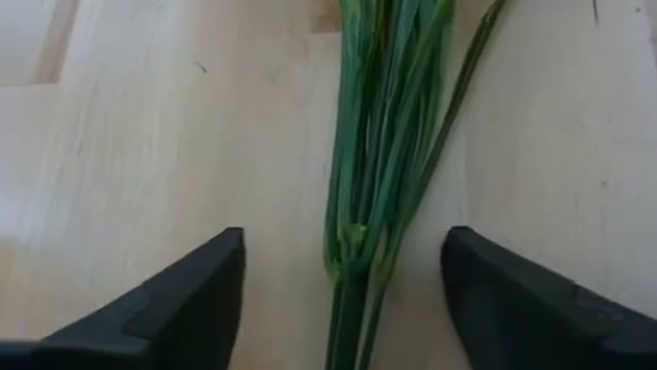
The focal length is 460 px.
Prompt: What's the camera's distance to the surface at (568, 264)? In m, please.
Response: 0.105 m.

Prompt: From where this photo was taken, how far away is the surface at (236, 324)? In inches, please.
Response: 3.8 in.

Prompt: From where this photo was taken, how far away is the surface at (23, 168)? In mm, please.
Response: 137 mm.

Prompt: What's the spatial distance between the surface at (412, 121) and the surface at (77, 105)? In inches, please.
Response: 4.2 in.

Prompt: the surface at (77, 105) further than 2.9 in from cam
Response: Yes.

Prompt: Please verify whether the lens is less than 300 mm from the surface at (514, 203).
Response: Yes.

